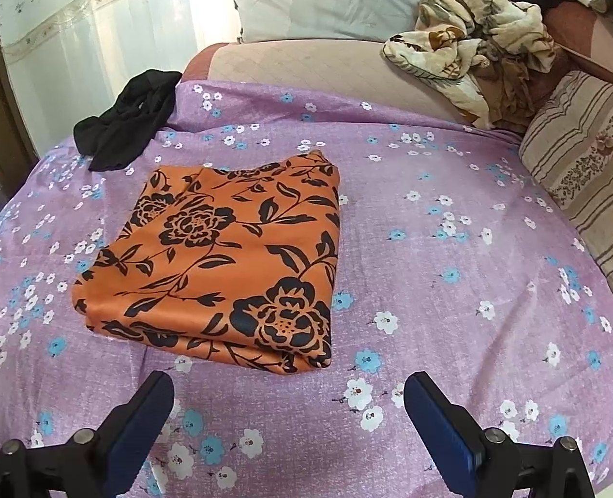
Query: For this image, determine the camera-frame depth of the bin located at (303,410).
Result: No bin in view.
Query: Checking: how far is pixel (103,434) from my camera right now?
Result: 55 mm.
